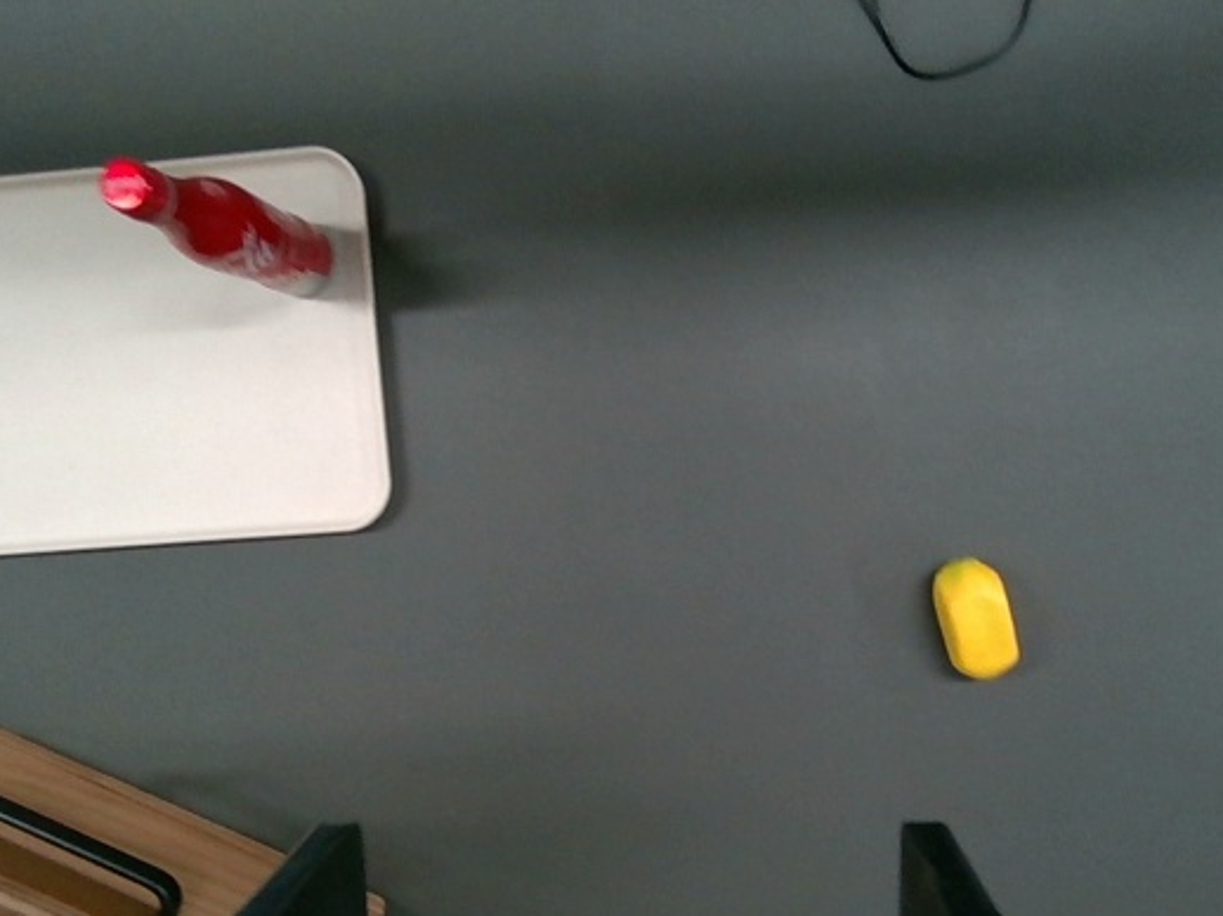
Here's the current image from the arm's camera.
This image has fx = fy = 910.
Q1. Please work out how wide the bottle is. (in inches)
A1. 1.9

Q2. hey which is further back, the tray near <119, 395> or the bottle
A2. tray

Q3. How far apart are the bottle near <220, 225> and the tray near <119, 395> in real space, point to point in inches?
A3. 8.7

